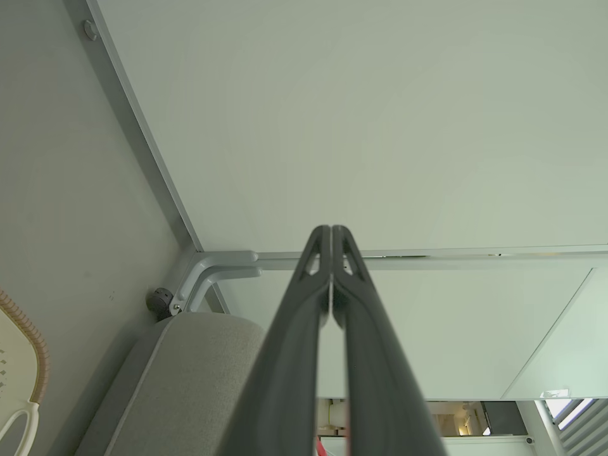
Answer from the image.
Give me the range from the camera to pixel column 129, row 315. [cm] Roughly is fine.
The depth of pixel column 129, row 315 is 69 cm.
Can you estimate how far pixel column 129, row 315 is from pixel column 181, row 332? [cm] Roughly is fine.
distance from pixel column 181, row 332 to pixel column 129, row 315 is roughly 14 cm
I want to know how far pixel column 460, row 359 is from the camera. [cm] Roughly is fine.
The depth of pixel column 460, row 359 is 112 cm.
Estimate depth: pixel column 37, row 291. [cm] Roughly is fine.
The distance between the lens and pixel column 37, row 291 is 49 cm.
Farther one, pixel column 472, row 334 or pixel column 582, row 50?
Of pixel column 472, row 334 and pixel column 582, row 50, the more remote from the camera is pixel column 472, row 334.
